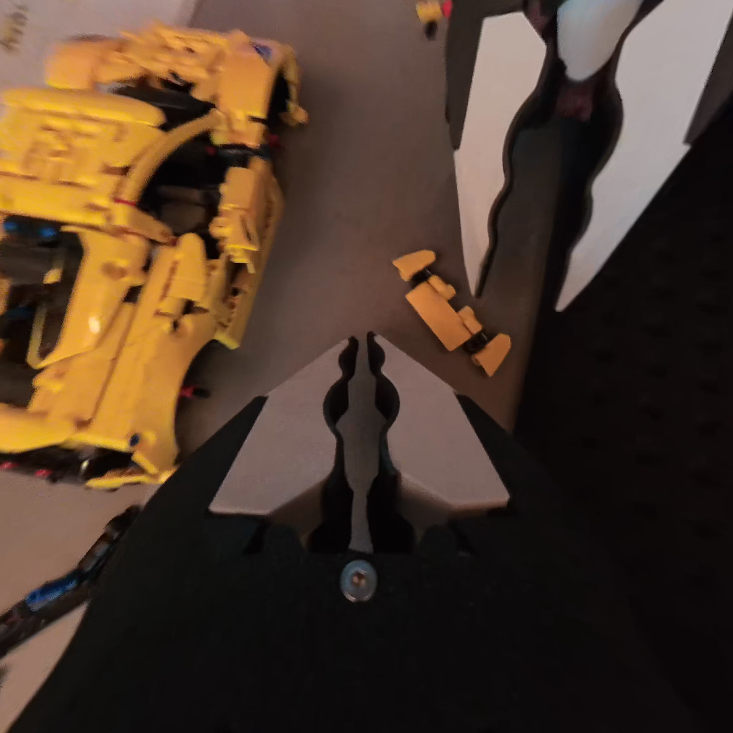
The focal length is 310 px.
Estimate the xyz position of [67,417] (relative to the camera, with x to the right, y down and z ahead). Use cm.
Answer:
(-11.0, 1.9, 11.3)

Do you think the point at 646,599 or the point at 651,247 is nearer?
the point at 646,599

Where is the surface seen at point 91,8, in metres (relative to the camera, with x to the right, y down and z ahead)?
(-0.213, -0.277, 0.238)

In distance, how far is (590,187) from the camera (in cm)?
11.4

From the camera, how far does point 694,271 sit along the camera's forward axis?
6.29 inches

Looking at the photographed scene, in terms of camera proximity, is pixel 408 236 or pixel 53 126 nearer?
pixel 53 126

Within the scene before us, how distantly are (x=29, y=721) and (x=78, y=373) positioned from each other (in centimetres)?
11.0

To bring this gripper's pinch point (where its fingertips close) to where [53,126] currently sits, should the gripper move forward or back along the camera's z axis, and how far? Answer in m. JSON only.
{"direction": "back", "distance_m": 0.027}

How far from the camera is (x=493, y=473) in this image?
7.2cm

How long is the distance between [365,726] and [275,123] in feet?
0.920

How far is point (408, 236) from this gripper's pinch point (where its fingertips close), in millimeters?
80

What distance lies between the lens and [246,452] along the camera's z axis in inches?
3.02

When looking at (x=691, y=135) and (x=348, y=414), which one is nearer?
(x=691, y=135)

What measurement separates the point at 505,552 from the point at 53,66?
0.956 feet

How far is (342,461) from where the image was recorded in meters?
0.075

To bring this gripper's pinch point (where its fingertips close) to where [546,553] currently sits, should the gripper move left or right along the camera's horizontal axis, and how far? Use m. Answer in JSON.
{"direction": "right", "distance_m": 0.033}

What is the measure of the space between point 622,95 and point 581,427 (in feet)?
0.413

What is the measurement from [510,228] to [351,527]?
194mm

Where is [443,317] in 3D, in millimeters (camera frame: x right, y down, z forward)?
(42, -27, 169)

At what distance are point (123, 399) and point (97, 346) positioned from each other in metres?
0.023

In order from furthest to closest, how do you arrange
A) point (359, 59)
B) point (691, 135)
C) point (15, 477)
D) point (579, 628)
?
point (359, 59), point (15, 477), point (691, 135), point (579, 628)

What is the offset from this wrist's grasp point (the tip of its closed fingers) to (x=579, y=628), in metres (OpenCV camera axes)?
(0.031, 0.052, -0.108)

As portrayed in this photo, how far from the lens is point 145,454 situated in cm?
12.0

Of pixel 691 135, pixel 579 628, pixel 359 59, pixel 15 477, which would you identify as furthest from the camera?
pixel 359 59

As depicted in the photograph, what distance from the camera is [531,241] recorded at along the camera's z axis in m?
0.188

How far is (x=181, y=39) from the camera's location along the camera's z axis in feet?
0.581

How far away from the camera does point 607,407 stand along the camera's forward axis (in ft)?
0.471
